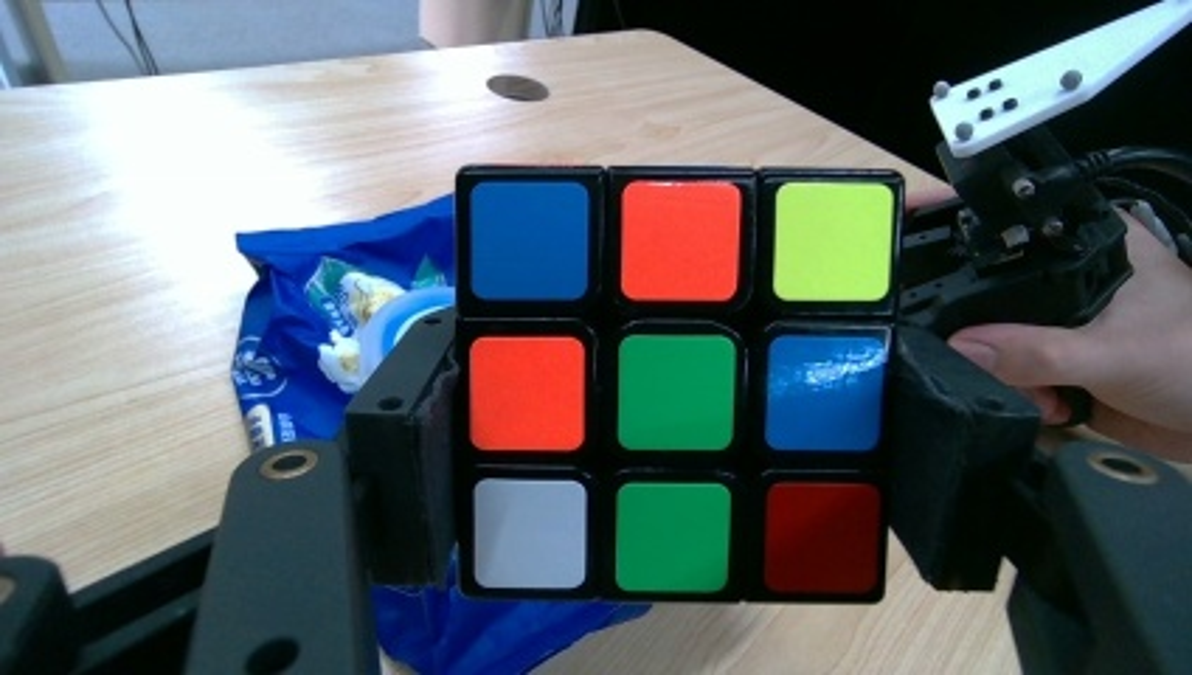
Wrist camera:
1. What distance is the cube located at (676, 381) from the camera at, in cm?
Its depth is about 8.6cm.
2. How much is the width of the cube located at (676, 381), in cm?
I'd say 6.1cm.
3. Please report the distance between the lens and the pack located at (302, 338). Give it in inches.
Approximately 8.6in.
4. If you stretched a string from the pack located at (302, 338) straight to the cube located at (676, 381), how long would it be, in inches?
I'd say 7.0in.
